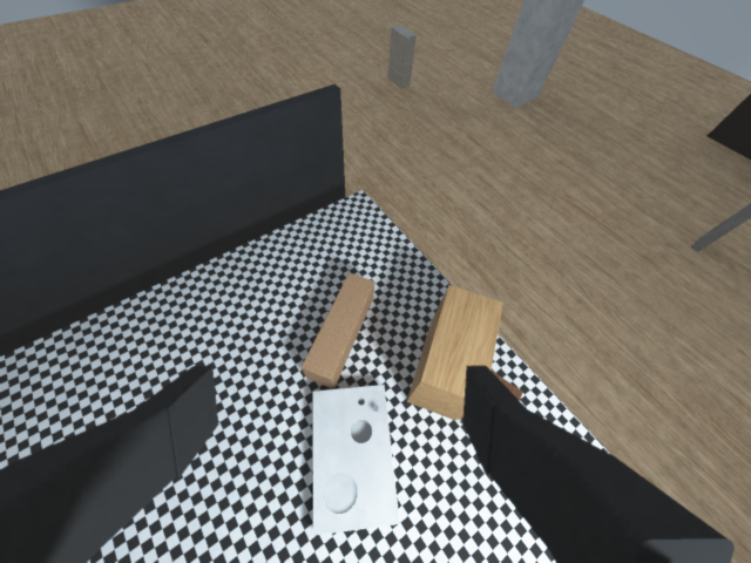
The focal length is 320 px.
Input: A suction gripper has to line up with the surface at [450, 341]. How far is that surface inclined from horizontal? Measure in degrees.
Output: about 0°
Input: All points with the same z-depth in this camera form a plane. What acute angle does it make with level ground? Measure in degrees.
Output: about 31°
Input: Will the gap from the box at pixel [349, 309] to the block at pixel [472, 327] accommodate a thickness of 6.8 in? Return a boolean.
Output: false
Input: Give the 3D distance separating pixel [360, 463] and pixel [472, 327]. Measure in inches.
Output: about 8.8 in
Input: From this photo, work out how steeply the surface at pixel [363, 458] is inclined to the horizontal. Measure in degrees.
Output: about 0°
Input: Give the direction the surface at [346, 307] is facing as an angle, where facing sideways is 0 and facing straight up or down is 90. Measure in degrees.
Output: about 90°
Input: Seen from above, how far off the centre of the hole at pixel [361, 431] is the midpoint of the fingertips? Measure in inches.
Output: about 1.0 in
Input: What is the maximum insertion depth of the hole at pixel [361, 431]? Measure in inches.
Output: about 0.9 in
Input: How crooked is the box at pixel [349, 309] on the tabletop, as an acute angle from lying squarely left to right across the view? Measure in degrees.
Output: about 69°
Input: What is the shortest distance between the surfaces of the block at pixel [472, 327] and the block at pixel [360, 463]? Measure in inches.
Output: about 1.3 in
